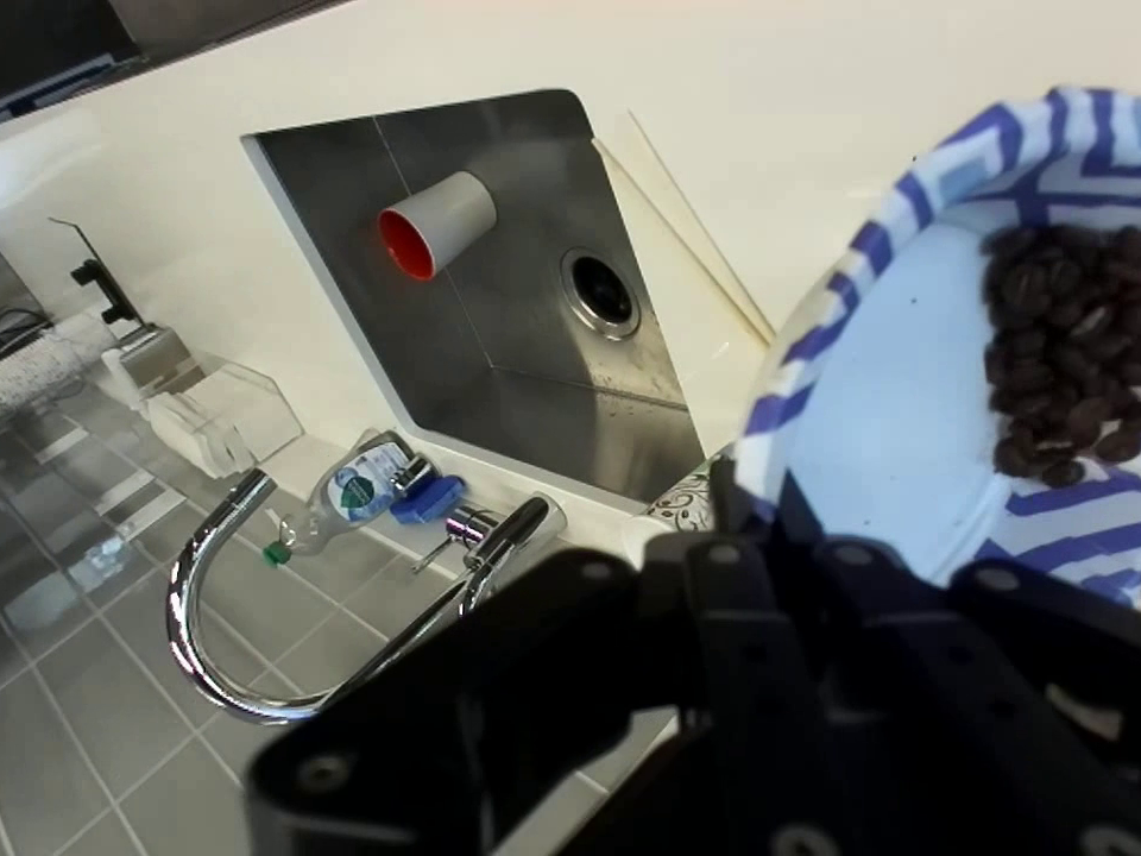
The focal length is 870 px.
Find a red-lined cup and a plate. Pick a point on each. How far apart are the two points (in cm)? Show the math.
Red-lined cup: pixel (441, 218), depth ~ 96.0 cm
Plate: pixel (869, 420), depth ~ 18.3 cm
Gap across the image ~ 31.8 cm
Depth gap = 96.0 - 18.3 = 77.7 cm
Total distance = sqrt(gap across the image**2 + depth gap**2) = sqrt(31.8**2 + 77.7**2) = 84.0 cm
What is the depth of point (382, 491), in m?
1.098
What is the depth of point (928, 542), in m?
0.197
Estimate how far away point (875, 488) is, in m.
0.188
